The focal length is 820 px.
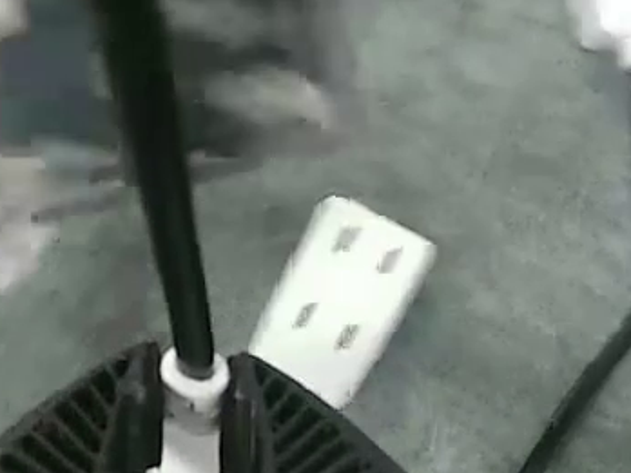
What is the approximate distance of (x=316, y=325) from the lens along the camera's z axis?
221mm

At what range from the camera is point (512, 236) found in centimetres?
25.0

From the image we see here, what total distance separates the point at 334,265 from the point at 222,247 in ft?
0.12

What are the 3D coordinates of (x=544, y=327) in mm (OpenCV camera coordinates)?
(65, 26, 244)

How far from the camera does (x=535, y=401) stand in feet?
0.78

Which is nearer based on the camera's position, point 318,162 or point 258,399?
point 258,399

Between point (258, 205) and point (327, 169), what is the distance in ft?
0.08

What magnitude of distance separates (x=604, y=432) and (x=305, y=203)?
0.341 ft

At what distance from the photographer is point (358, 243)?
0.742ft

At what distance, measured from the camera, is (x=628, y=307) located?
0.25 metres

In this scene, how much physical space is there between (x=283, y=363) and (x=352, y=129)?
0.251 ft

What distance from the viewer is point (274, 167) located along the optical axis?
0.25 meters

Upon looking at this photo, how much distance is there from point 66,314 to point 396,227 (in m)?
0.10

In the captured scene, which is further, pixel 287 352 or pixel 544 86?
pixel 544 86

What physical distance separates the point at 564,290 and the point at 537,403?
33 millimetres

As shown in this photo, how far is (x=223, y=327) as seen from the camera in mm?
234

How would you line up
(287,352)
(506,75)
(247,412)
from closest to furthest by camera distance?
1. (247,412)
2. (287,352)
3. (506,75)

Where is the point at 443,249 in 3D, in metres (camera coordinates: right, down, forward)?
(0.037, 0.004, 0.247)

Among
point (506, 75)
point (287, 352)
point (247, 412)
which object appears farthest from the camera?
point (506, 75)

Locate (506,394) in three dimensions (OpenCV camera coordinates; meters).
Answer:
(0.053, 0.044, 0.239)

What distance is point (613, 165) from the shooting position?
0.844 feet

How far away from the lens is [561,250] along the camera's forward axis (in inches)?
9.84
